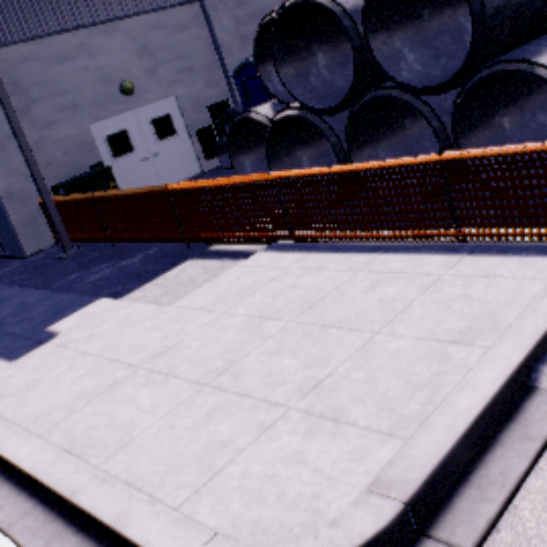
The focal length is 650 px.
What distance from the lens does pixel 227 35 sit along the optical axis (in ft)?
66.6

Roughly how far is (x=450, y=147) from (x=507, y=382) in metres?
5.28

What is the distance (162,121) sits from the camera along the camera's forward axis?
19.3 meters

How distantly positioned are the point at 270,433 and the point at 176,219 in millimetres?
7485

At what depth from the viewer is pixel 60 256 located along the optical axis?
15.4 metres

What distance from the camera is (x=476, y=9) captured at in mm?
8069

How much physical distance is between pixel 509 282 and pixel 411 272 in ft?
4.31

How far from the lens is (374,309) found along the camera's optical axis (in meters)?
6.96

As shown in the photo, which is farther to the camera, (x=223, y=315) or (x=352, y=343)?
(x=223, y=315)

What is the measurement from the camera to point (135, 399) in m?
6.95

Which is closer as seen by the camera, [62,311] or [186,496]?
[186,496]

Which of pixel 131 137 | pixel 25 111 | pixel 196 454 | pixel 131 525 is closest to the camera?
pixel 131 525

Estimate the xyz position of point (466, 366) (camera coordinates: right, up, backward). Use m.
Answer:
(1.59, -0.73, -5.39)

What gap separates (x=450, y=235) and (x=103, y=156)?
12.7 m

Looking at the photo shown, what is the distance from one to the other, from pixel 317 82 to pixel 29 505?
26.8 ft

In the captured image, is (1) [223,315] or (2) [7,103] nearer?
(1) [223,315]

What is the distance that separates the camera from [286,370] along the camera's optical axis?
6390mm

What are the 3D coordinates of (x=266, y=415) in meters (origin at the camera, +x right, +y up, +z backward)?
(-0.04, -1.17, -5.78)

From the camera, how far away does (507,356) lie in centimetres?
527

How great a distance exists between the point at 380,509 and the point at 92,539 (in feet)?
7.94

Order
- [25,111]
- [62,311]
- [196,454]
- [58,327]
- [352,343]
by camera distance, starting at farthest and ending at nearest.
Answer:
[25,111] > [62,311] > [58,327] > [352,343] > [196,454]

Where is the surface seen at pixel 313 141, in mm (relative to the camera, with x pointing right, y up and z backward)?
(839, 2741, -13082)

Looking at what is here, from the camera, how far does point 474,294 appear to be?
21.3 ft
